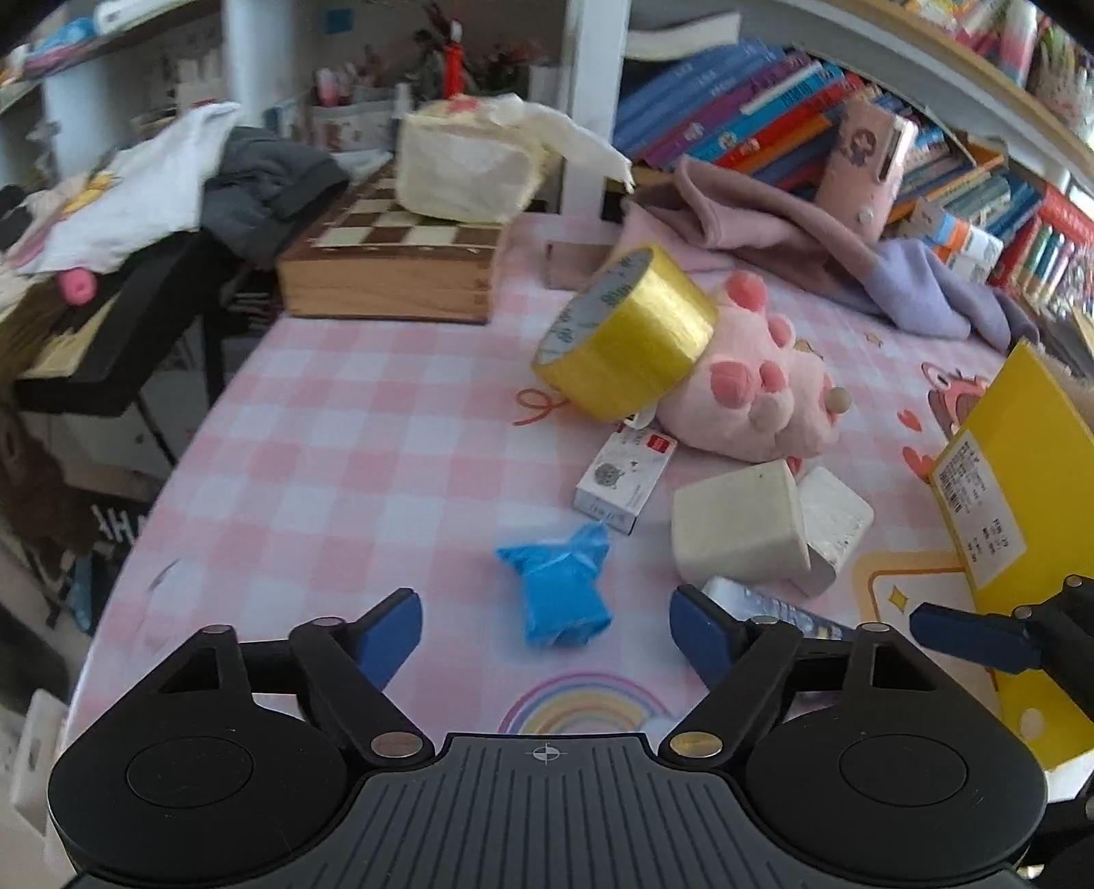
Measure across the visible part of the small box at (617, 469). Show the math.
Physical span ≈ 3.1 cm
Edges: (594, 457), (653, 489)
Span in the image = √((653 − 594)² + (489 − 457)²) = 67 px
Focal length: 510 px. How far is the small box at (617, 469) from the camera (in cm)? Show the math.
Depth = focal length × physical span ÷ span in the image = 510 × 3.1 ÷ 67 = 23.6 cm
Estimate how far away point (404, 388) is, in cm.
27.8
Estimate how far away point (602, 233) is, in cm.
44.1
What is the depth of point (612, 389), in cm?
22.9
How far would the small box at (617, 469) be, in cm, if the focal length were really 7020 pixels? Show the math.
Depth = focal length × physical span ÷ span in the image = 7020 × 3.1 ÷ 67 = 324.8 cm
